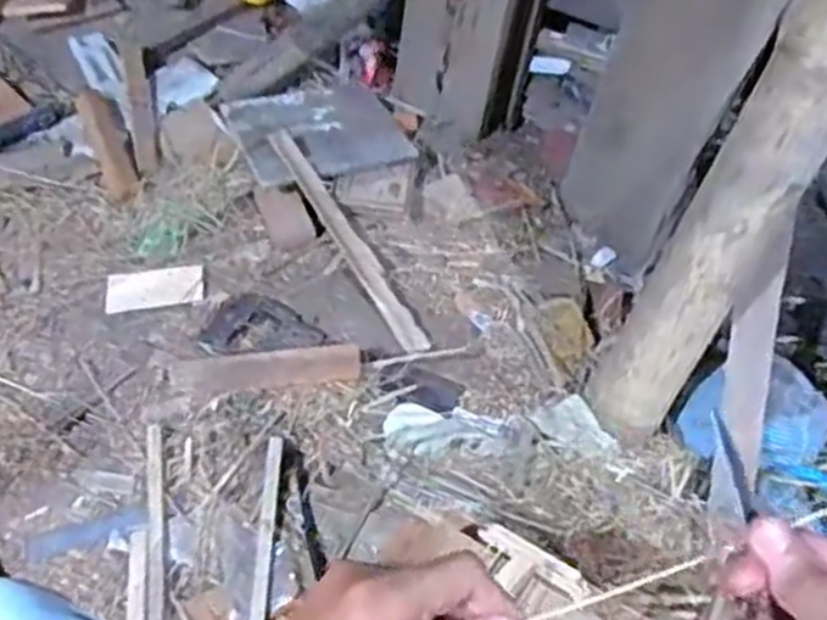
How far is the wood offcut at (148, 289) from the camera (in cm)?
111.1
